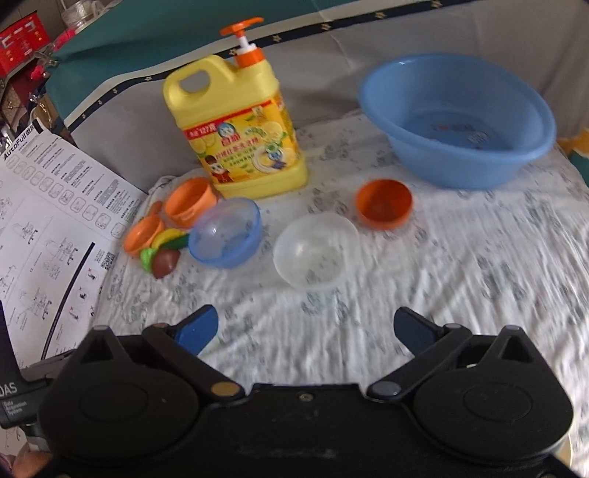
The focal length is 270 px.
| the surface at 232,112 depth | 30.4 cm |
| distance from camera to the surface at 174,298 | 34.7 cm |
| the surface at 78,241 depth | 45.7 cm |
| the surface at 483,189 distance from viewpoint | 29.4 cm |
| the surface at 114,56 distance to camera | 38.5 cm |
